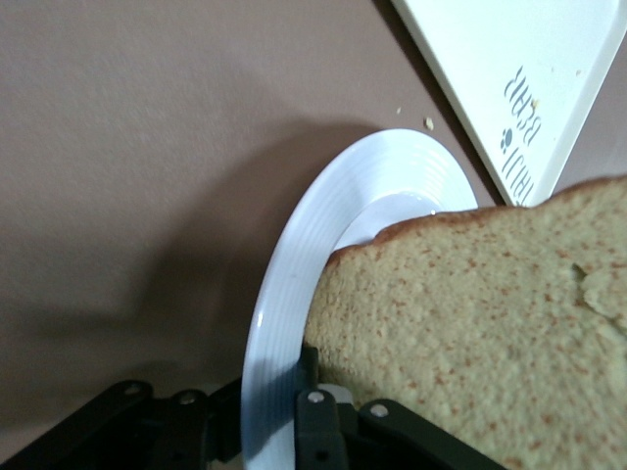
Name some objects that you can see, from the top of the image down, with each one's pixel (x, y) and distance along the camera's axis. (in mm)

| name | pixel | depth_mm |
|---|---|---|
| white tray | [523, 78] | 294 |
| bread slice | [505, 329] | 121 |

